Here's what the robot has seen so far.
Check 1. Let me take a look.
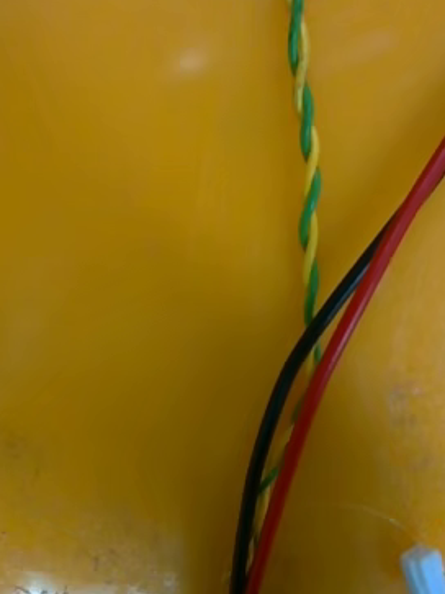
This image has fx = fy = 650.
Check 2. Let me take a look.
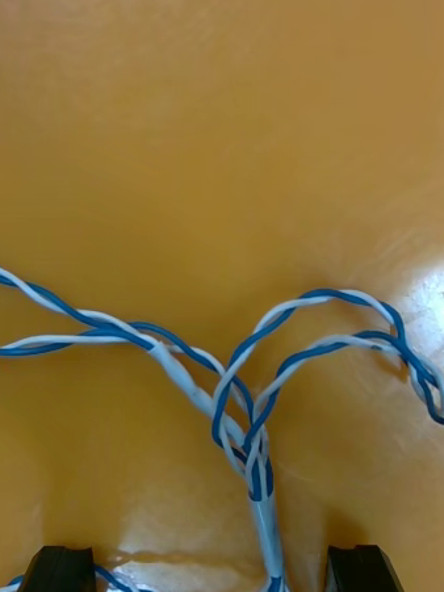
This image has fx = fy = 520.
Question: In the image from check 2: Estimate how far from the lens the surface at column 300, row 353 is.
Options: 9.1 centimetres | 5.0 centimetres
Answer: 9.1 centimetres

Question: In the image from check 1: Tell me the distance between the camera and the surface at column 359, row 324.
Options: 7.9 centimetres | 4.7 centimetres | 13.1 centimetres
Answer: 7.9 centimetres

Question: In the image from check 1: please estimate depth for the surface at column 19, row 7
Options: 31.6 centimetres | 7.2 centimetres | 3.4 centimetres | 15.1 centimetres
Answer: 7.2 centimetres

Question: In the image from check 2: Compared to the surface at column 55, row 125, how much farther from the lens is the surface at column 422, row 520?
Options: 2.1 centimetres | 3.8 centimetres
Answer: 2.1 centimetres

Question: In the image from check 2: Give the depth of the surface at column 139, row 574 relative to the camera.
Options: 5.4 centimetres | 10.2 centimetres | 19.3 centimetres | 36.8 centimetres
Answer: 10.2 centimetres

